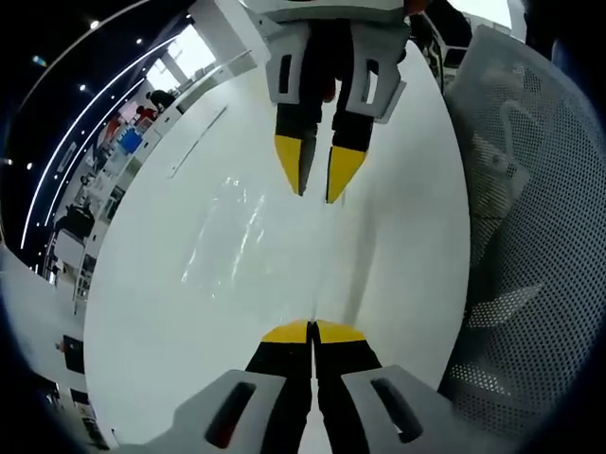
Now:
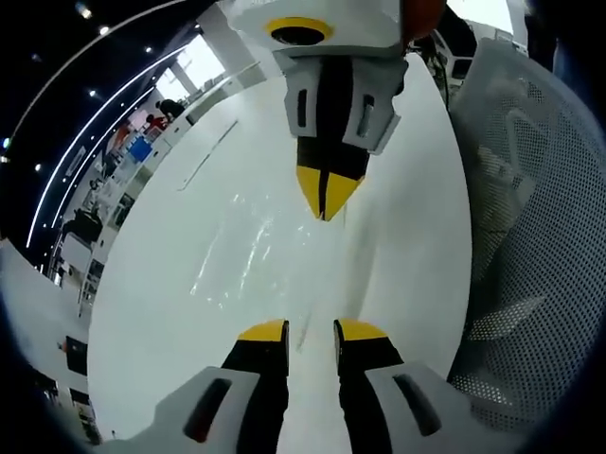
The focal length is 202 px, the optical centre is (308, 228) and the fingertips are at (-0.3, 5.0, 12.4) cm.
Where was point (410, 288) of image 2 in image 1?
[411, 278]
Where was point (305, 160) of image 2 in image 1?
[285, 129]
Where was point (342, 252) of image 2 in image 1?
[341, 237]
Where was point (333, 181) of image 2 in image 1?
[337, 154]
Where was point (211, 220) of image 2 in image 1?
[201, 206]
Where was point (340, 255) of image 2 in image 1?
[339, 241]
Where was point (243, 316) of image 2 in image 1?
[239, 307]
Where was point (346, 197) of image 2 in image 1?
[352, 173]
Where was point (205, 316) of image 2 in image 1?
[199, 308]
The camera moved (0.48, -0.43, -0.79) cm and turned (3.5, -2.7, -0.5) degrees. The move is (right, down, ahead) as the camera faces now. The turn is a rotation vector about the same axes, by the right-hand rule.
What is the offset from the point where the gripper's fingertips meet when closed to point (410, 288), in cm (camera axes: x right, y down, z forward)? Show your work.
Same point in image 1: (411, 278)
Lens distortion: too large to triangulate
Depth ≈ 15.4 cm
Right of the camera ≈ 8.9 cm
Down from the camera ≈ 5.3 cm
From the fingertips = (right, down, depth) - fingertips = (8.9, 5.3, 15.4) - (-0.3, 5.0, 12.4) = (9.2, 0.3, 3.0) cm
Is that point where the fingertips would close? no
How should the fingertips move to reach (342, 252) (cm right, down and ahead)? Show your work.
Same point in image 1: (341, 237)
Lens distortion: small
With the camera's turn undone = (341, 237) rotated by (-3.5, 2.7, 0.5) degrees = (351, 250)
Disparity in x = 351 - 342 = 9 px, too small to triangulate
Depth ≈ 19.8 cm
Right of the camera = (x - centre x) * depth / focal length = (342 - 308) * 19.8 / 202 = 3.3 cm
Down from the camera = (y - centre y) * depth / focal length = (252 - 228) * 19.8 / 202 = 2.4 cm
From the fingertips = (right, down, depth) - fingertips = (3.3, 2.4, 19.8) - (-0.3, 5.0, 12.4) = (3.6, -2.6, 7.4) cm
Is that point where the fingertips would close? no
